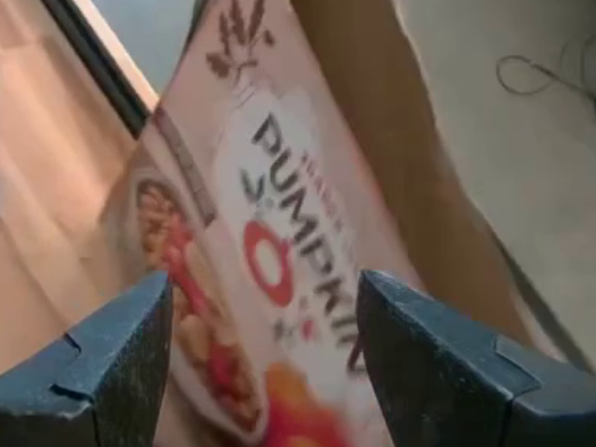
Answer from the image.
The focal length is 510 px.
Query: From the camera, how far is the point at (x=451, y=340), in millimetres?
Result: 78 mm.
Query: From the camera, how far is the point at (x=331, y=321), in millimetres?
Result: 184 mm.
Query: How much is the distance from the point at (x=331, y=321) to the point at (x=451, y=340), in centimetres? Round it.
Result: 11 cm.
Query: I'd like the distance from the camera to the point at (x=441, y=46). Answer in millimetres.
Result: 1946 mm.
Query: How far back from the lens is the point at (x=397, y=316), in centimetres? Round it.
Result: 9 cm.
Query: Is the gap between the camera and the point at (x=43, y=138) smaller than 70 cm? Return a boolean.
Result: True
